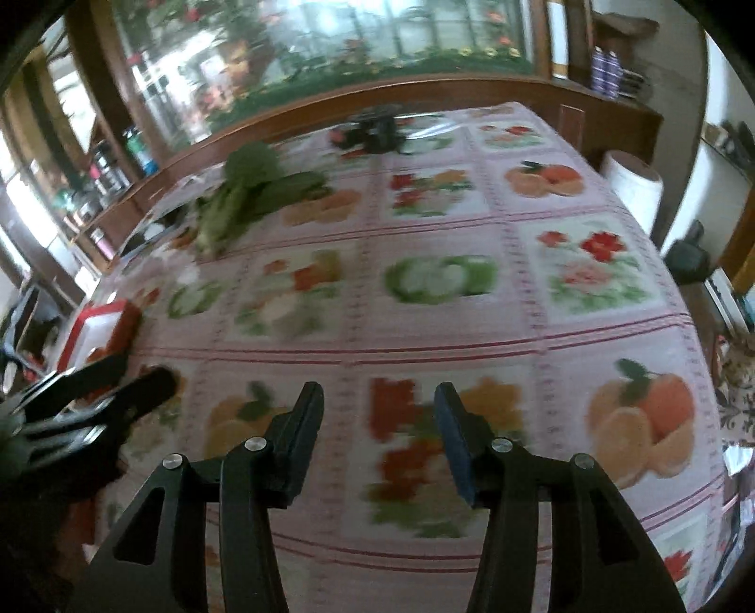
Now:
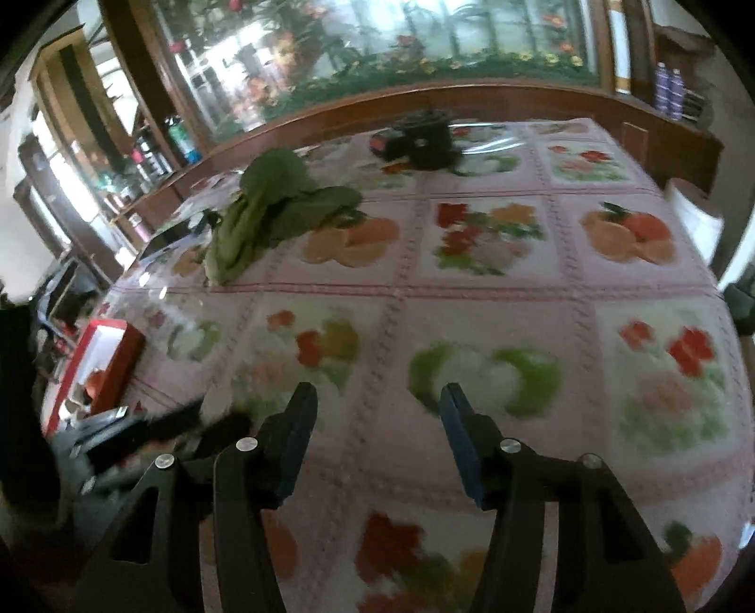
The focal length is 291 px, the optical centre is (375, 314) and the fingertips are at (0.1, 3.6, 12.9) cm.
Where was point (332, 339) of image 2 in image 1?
[321, 271]
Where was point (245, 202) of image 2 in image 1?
[228, 187]
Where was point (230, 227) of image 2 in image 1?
[219, 207]
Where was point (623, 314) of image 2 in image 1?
[540, 228]
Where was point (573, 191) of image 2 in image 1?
[498, 156]
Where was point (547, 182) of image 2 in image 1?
[477, 152]
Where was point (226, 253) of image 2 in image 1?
[219, 226]
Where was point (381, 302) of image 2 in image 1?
[355, 241]
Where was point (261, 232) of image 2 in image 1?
[245, 210]
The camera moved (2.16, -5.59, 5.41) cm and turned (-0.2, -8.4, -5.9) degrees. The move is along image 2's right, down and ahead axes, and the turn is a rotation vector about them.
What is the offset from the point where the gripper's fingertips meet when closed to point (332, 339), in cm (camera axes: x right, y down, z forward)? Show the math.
Same point in image 1: (321, 271)
Lens distortion: small
Without the rotation = (321, 271) rotated by (0.2, 8.4, 5.9) degrees = (369, 268)
Shift in y = 268 - 339 = -71 px
Pixels from centre = 268 - 314 = -46 px
Depth = (focal length * move down - pixels from centre * move ahead) / shift = (291 * (-5.59) - (-46) * 5.41) / (-71) = (-1626.69 - (-248.86)) / (-71) = -1377.83 / (-71) = 19.4 cm
Right of the camera = (x - centre x) * depth / focal length = (332 - 375) * 19.4 / 291 = -2.9 cm
Down from the camera = (y - centre y) * depth / focal length = (339 - 314) * 19.4 / 291 = 1.7 cm
From the fingertips = (right, down, depth) - fingertips = (-2.9, 1.7, 19.4) - (0.1, 3.6, 12.9) = (-3.0, -1.9, 6.5) cm
Between the fingers? no
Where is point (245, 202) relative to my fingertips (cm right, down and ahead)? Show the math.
Same point in image 1: (228, 187)
Lens distortion: too large to triangulate
Estimated depth: about 28.1 cm
Right of the camera: about -14.4 cm
Down from the camera: about -12.5 cm
From the fingertips = (right, down, depth) - fingertips = (-14.4, -12.5, 28.1) - (0.1, 3.6, 12.9) = (-14.5, -16.1, 15.2) cm
Between the fingers? no
